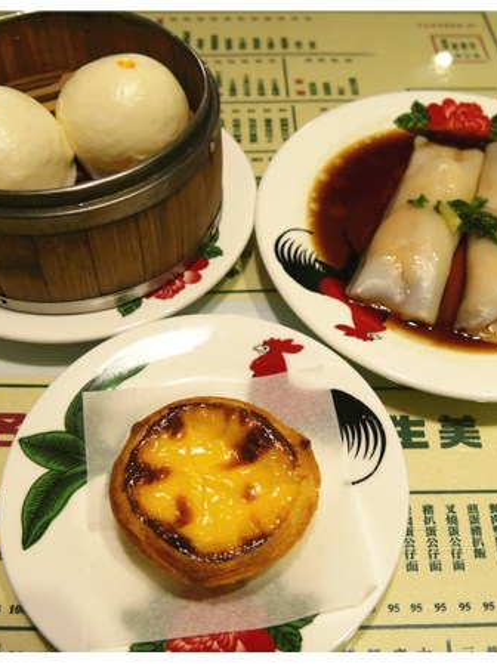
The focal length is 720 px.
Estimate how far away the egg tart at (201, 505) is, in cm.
29.1
